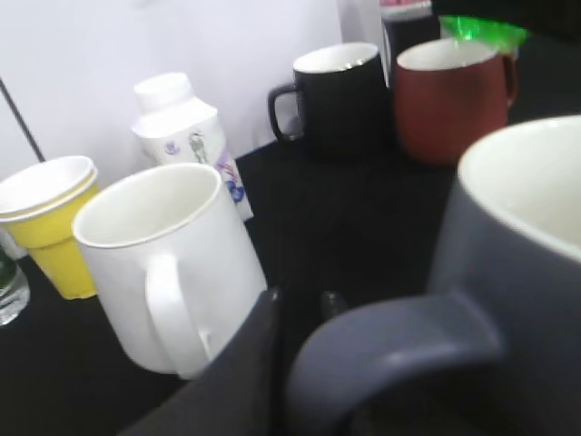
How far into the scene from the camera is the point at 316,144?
1.390 ft

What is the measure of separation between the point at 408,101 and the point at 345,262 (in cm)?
15.3

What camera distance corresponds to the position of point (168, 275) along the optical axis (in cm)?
19.4

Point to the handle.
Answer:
[399,349]

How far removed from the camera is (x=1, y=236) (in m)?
0.376

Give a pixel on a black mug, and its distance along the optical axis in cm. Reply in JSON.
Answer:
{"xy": [349, 95], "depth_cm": 39.0}

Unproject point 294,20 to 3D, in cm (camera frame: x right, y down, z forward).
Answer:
(0.4, -19.2, 47.2)

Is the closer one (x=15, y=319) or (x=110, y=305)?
(x=110, y=305)

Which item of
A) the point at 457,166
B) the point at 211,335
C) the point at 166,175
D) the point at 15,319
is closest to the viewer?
the point at 211,335

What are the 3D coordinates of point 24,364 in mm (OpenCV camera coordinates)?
(-162, 98, 274)

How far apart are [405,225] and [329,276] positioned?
0.069m

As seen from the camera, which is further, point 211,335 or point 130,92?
point 130,92

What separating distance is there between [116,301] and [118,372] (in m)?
0.056

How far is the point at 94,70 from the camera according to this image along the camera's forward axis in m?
0.378

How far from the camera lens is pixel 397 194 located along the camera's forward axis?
34.6 cm

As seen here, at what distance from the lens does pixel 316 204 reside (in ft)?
1.175

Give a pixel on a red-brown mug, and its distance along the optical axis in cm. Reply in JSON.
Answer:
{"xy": [449, 95], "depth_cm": 33.8}

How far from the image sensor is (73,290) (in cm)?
31.7

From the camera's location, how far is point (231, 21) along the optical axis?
433mm

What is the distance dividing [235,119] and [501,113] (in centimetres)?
25.1
